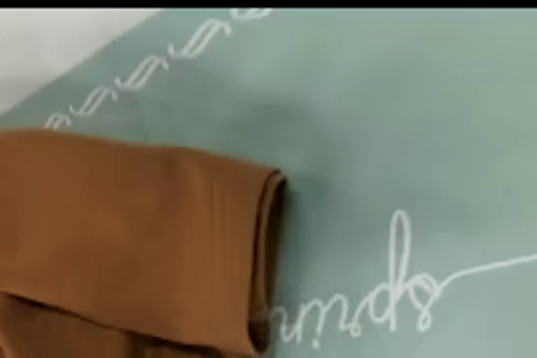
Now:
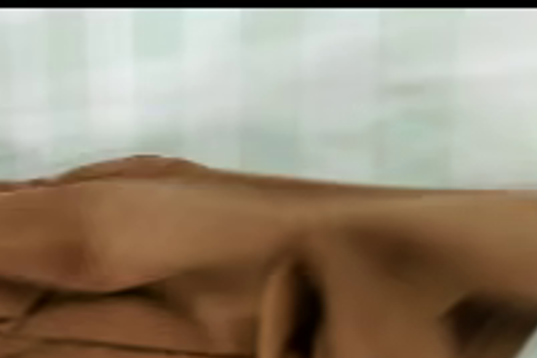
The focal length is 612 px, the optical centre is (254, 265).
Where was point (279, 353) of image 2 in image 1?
out of view
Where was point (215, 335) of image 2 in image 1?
out of view
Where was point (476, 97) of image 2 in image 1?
out of view
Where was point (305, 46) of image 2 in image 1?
out of view
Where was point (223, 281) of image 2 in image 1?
out of view
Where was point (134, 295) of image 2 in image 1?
out of view
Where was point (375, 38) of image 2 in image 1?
out of view
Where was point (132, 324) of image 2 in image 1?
out of view
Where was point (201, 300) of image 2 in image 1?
out of view
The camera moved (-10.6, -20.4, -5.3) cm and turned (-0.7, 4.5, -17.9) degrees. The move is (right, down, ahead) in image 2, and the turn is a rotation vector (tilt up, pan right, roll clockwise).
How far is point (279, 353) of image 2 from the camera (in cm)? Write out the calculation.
In image 1: out of view, so can't triangulate
Estimated depth ≈ 30.2 cm
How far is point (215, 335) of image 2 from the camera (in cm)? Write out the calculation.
In image 1: out of view, so can't triangulate
Estimated depth ≈ 32.9 cm
